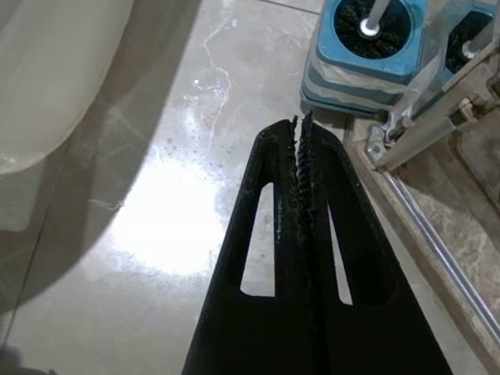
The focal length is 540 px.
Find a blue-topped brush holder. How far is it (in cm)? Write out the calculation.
Position in the image: (359, 75)
Endpoints: (314, 36), (419, 56)
Apparent size = sqrt((419 - 314)^2 + (56 - 36)^2) = 107 px
Actual size ≈ 10.5 cm
Depth = focal length * actual size / apparent size = 540 * 10.5 / 107 = 53.0 cm
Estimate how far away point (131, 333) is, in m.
0.627
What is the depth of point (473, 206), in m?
0.631
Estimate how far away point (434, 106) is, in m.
0.464
